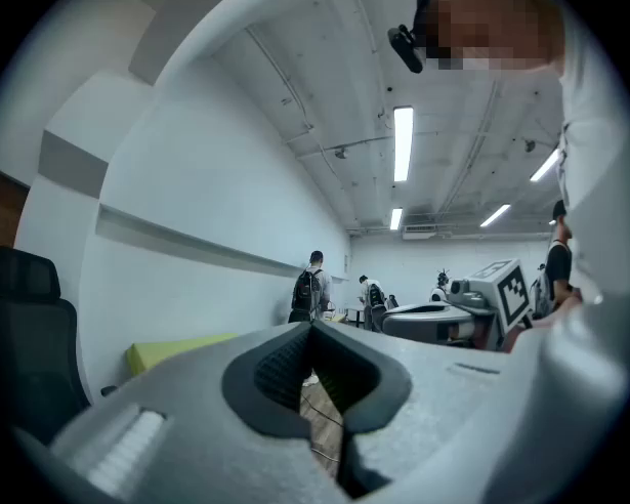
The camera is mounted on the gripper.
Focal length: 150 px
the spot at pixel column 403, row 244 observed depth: 4.70 m
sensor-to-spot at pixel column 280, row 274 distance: 1.98 m
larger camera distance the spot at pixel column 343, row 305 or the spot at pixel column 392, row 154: the spot at pixel column 343, row 305
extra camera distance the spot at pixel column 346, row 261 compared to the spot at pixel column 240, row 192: 3.50 m
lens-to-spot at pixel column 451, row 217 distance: 3.65 m
